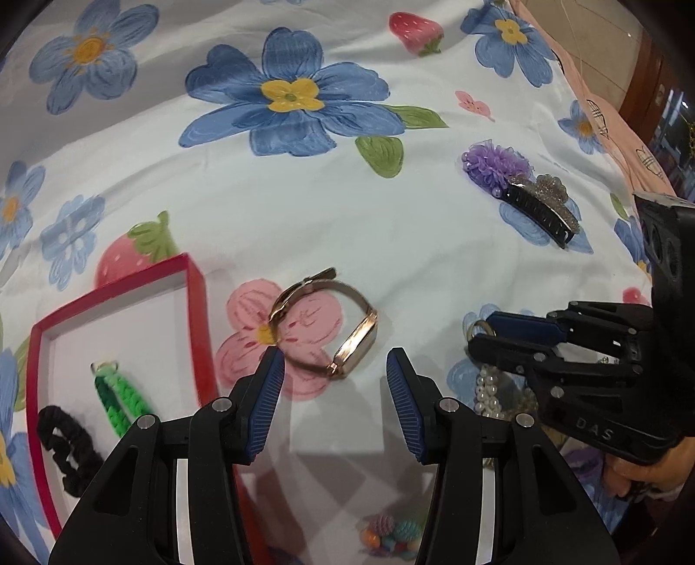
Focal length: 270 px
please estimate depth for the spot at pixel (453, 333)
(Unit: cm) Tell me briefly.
Around 15.7 centimetres.

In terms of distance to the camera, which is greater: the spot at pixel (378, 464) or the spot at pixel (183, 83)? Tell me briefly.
The spot at pixel (183, 83) is the farther one.

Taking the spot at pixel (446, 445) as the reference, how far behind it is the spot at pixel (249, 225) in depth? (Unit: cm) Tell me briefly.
The gap is 12.9 centimetres.

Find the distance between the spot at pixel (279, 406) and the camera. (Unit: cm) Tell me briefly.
Depth: 13.6 centimetres.

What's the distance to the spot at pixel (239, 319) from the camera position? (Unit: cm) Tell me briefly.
Depth: 16.1 centimetres.

